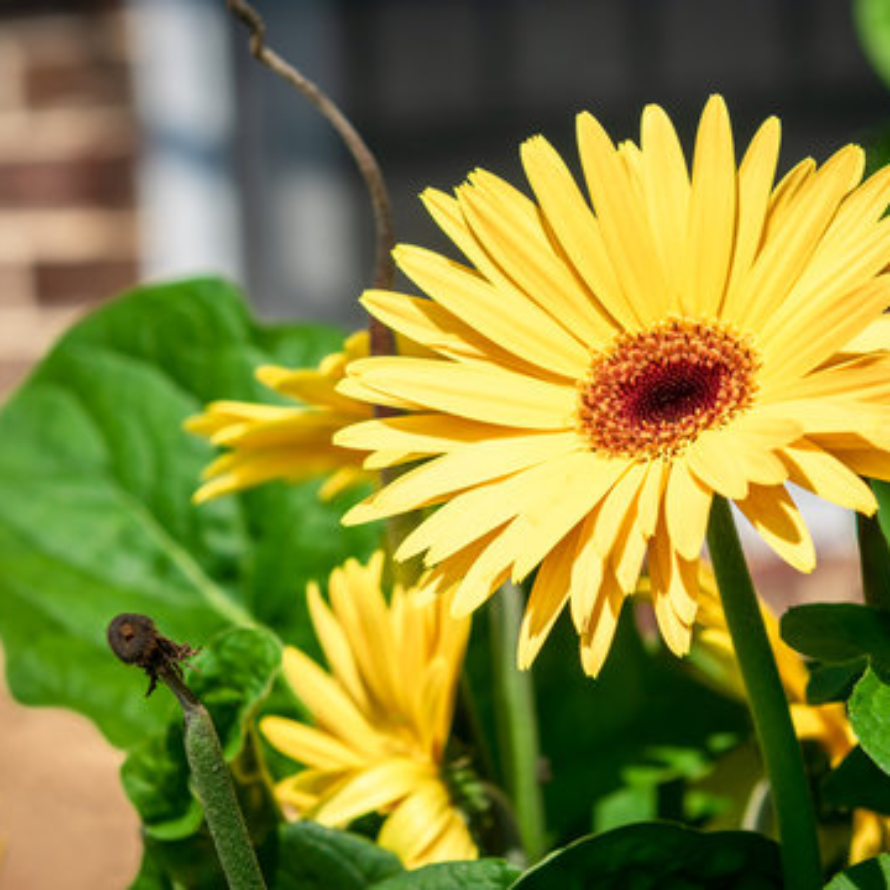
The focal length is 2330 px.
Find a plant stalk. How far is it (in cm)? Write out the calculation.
Location: (515, 720)
Endpoints: (503, 584), (532, 861)
Size in the image = √((532 − 503)² + (861 − 584)²) = 279 px
Physical size ≈ 5.4 cm
Distance from the camera = focal length × physical size / size in the image = 2330 × 5.4 / 279 = 45.1 cm
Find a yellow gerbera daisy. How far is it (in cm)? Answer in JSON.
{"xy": [648, 369], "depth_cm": 42.0}
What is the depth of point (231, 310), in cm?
60.7
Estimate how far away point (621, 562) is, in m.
0.388
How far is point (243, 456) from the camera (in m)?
0.460
